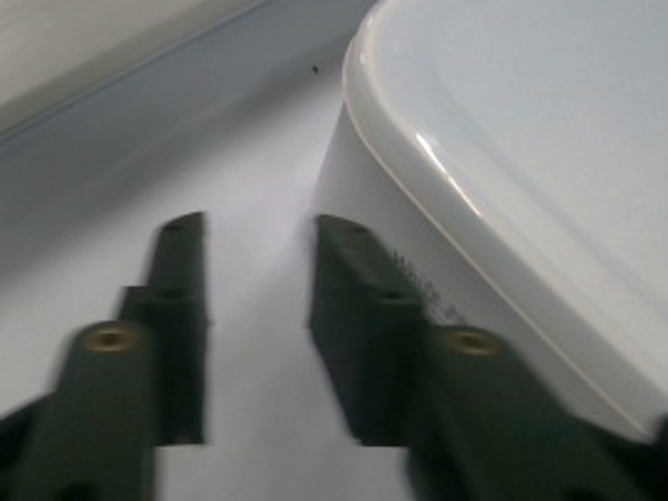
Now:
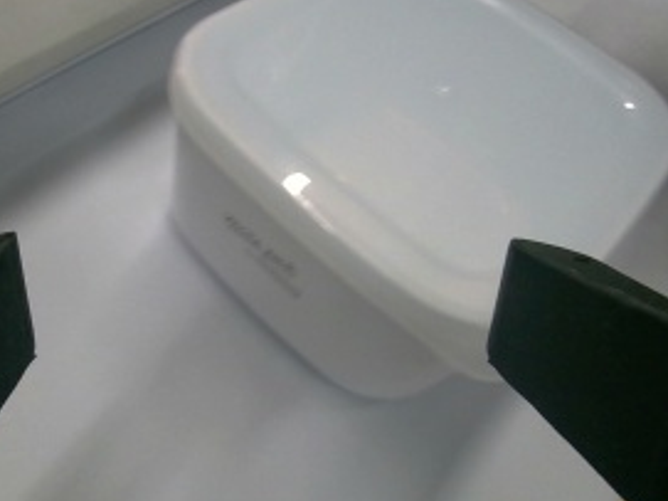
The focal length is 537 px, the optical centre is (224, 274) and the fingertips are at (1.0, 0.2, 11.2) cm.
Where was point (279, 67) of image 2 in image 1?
[489, 59]
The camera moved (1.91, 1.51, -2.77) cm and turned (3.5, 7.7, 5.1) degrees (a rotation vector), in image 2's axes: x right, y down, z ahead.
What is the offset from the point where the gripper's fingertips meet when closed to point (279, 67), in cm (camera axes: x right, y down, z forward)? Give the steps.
In image 1: (489, 59)
Lens distortion: small
Corrected for the turn = (489, 59) rotated by (-3.5, -7.7, -5.1) degrees = (383, 88)
Parallax in x = 383 - 279 = 104 px
Pixels from centre = 383 - 224 = 159 px
Depth = (focal length · move right - pixels from centre · move ahead) / parallax = (537 · 1.91 - 159 · (-2.77)) / 104 = (1025.67 - (-440.43)) / 104 = 1466.1 / 104 = 14.1 cm
Right of the camera = (x - centre x) · depth / focal length = (279 - 224) · 14.1 / 537 = 1.4 cm
Down from the camera = (y - centre y) · depth / focal length = (67 - 274) · 14.1 / 537 = -5.4 cm
From the fingertips = (right, down, depth) - fingertips = (1.4, -5.4, 14.1) - (1.0, 0.2, 11.2) = (0.4, -5.6, 2.9) cm
Would the fingertips close on that exact spot? no
